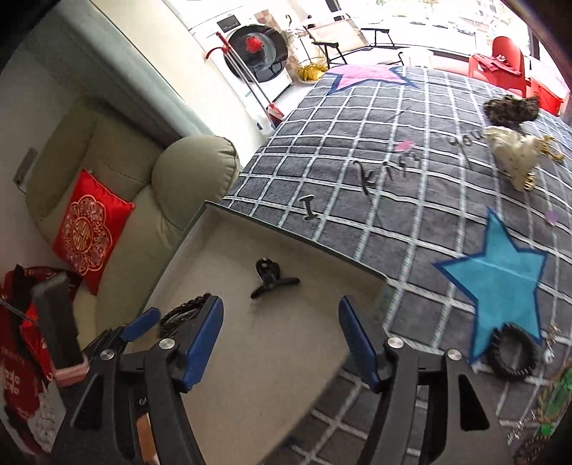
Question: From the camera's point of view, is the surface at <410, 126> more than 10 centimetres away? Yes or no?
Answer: yes

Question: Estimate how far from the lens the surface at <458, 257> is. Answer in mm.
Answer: 133 millimetres

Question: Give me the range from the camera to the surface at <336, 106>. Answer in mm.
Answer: 279 millimetres

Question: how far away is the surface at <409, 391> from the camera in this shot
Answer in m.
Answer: 0.045 metres

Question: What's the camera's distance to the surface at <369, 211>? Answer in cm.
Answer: 18.6 centimetres

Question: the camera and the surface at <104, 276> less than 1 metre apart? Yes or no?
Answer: yes

